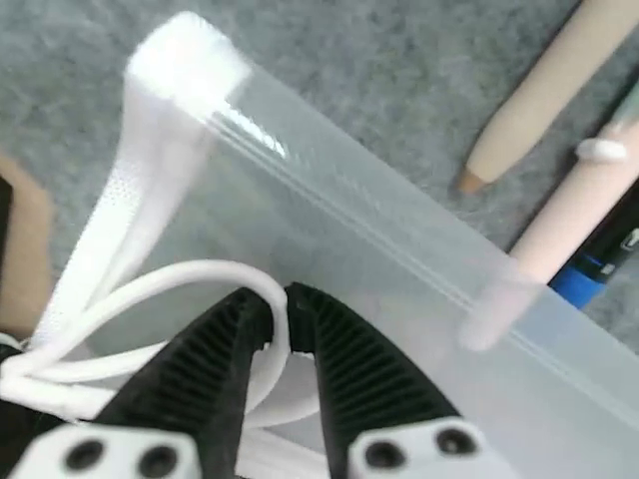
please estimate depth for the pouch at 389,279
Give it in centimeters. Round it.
13
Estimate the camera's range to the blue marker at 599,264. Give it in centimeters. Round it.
11
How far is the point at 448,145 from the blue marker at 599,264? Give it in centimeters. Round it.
5
